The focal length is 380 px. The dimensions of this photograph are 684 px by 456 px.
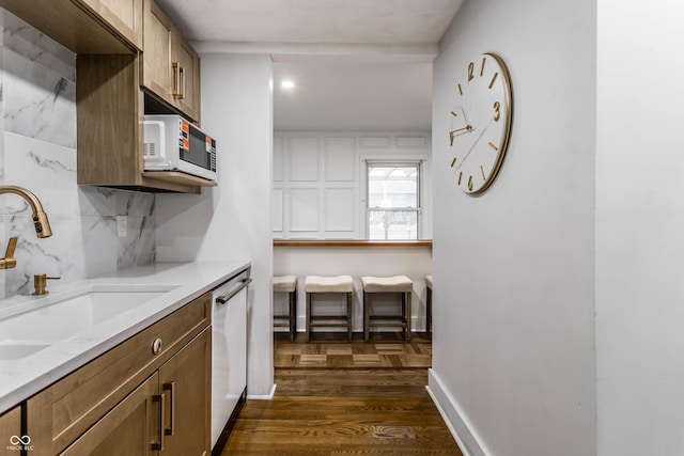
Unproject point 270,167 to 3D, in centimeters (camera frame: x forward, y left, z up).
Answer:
(247, 47, 40)

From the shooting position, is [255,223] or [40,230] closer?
[40,230]

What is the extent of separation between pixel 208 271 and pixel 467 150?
4.70ft

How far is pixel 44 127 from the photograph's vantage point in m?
1.52

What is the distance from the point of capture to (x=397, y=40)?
7.72 feet

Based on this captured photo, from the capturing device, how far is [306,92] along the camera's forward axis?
11.7ft

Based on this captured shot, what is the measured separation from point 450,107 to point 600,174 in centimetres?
127

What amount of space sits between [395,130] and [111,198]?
12.3ft

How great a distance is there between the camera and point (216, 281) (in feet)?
5.57

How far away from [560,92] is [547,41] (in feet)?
0.64

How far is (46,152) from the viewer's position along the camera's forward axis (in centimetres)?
152

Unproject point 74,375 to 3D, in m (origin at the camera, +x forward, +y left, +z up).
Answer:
(0.77, 0.55, -0.30)

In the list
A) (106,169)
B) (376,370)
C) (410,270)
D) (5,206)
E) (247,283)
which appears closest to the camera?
(5,206)

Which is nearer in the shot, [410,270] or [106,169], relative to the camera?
[106,169]

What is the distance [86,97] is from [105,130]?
0.57 ft

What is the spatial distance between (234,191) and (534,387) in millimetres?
1940

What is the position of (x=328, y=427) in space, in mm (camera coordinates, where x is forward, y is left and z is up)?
(2086, 74, -1109)

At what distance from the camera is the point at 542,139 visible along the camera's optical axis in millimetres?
1170

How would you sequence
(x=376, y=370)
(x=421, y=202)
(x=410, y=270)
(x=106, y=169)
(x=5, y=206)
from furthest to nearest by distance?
(x=421, y=202) > (x=410, y=270) > (x=376, y=370) > (x=106, y=169) > (x=5, y=206)

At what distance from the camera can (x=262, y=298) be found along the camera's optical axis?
2.46m

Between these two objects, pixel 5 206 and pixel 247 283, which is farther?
pixel 247 283

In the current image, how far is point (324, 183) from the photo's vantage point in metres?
5.08

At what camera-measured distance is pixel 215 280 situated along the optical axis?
1694 mm
